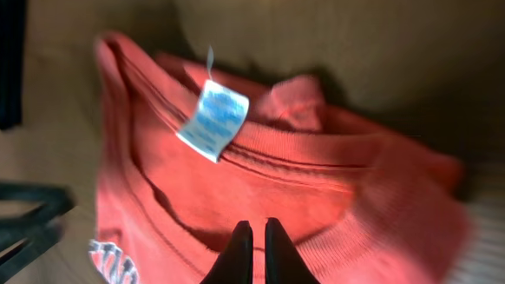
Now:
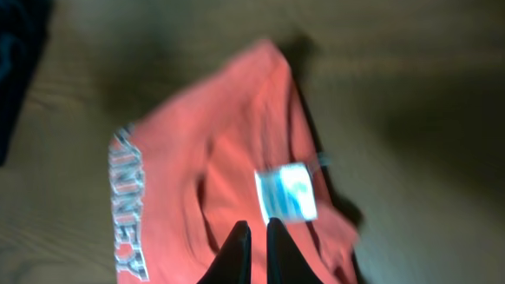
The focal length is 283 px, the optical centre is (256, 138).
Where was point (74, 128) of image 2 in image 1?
[62, 78]
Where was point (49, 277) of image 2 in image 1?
[69, 229]
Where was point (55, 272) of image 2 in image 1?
[73, 224]
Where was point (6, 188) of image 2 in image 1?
[25, 144]
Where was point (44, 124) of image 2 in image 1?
[39, 76]
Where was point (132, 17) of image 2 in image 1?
out of view
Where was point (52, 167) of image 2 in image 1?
[53, 121]
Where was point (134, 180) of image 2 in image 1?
hidden
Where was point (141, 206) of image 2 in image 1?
hidden
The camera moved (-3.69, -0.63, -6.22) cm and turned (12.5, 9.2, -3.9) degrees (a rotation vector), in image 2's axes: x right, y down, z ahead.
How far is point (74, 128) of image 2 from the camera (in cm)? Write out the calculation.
In image 1: (62, 78)
Lens distortion: small
Corrected for the turn = (62, 78) rotated by (-12.5, -9.2, 3.9) degrees = (-3, 121)
Shift in x = -3 - 74 = -77 px
Pixels from centre = -3 - 256 = -259 px
Depth = (focal length * move right - pixels from centre * move ahead) / shift = (283 * (-3.69) - (-259) * (-6.22)) / (-77) = (-1044.27 - 1610.98) / (-77) = -2655.25 / (-77) = 34.5 cm
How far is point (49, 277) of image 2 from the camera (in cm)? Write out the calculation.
In image 1: (69, 229)
Lens distortion: small
Corrected for the turn = (69, 229) rotated by (-12.5, -9.2, 3.9) degrees = (-41, 305)
Shift in x = -41 - 49 = -90 px
Pixels from centre = -41 - 256 = -297 px
Depth = (focal length * move right - pixels from centre * move ahead) / shift = (283 * (-3.69) - (-297) * (-6.22)) / (-90) = (-1044.27 - 1847.34) / (-90) = -2891.61 / (-90) = 32.1 cm
